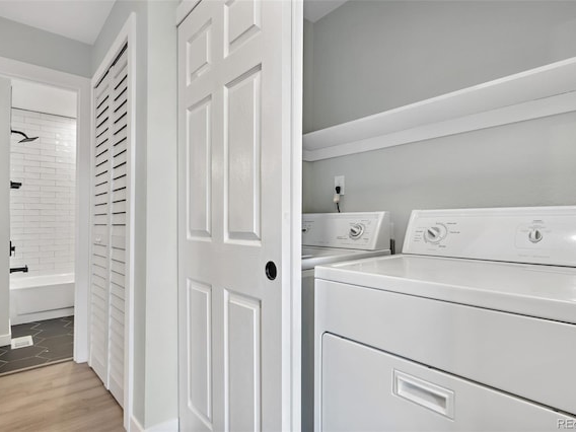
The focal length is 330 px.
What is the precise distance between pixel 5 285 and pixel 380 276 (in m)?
3.37

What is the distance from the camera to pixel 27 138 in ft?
13.7

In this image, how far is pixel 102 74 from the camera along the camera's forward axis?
87.8 inches

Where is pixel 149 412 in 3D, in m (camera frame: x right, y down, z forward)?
(-0.64, 0.90, 1.54)

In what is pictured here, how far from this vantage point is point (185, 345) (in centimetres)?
157

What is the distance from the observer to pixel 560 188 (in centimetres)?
123

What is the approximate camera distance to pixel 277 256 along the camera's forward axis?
1.05 meters

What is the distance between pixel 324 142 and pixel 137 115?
105cm

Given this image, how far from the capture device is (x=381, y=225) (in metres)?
1.71

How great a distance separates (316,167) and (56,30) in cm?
212

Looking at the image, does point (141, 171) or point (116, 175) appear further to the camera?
point (116, 175)

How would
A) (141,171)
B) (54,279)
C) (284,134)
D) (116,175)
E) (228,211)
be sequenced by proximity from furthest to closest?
(54,279), (116,175), (141,171), (228,211), (284,134)

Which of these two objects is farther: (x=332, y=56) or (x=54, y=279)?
(x=54, y=279)

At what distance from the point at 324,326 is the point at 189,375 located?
0.85m

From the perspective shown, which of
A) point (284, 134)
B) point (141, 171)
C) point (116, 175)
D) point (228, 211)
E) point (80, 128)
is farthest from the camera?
point (80, 128)

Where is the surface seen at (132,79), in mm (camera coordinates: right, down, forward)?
(-777, -683, 1674)

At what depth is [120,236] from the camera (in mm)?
1915

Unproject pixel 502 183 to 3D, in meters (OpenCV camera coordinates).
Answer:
(0.92, -0.14, 1.39)

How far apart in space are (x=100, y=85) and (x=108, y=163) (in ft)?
2.06

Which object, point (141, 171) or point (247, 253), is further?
point (141, 171)

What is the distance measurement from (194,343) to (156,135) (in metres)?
0.98

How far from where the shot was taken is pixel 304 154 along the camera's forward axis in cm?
230

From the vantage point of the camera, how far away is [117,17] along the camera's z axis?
2.02 metres
